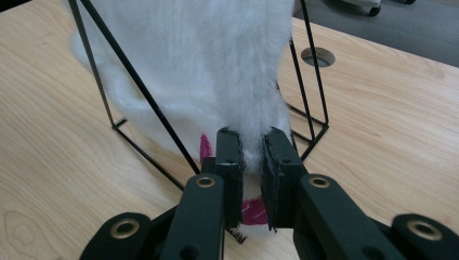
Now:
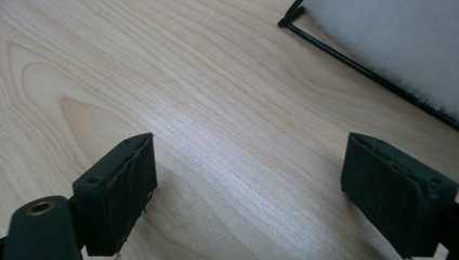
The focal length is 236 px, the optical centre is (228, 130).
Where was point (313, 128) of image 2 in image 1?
[108, 188]
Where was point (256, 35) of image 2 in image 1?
[98, 134]
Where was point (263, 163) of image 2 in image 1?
[78, 208]
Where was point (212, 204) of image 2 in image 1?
[46, 232]
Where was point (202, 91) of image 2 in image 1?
[59, 171]
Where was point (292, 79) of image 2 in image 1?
[108, 161]
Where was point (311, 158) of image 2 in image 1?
[101, 204]
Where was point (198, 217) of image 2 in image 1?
[37, 239]
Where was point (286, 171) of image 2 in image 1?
[87, 212]
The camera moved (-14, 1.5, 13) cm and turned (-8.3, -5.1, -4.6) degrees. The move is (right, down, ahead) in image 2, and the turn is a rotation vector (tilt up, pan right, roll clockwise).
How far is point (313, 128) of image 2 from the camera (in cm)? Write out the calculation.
In image 1: (108, 188)
Lens distortion: small
Corrected for the turn = (108, 188) rotated by (8.3, 5.1, 4.6) degrees = (133, 143)
Disparity in x = 133 - 313 = -180 px
Pixels from centre = 133 - 228 = -95 px
Depth = (focal length * move right - pixels from centre * move ahead) / disparity = (236 * (-14) - (-95) * 13) / (-180) = (-3304 - (-1235)) / (-180) = -2069 / (-180) = 11.5 cm
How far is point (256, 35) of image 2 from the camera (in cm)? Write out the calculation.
In image 1: (98, 134)
Lens distortion: small
Corrected for the turn = (98, 134) rotated by (8.3, 5.1, 4.6) degrees = (124, 91)
Disparity in x = 124 - 256 = -132 px
Pixels from centre = 124 - 228 = -104 px
Depth = (focal length * move right - pixels from centre * move ahead) / disparity = (236 * (-14) - (-104) * 13) / (-132) = (-3304 - (-1352)) / (-132) = -1952 / (-132) = 14.8 cm
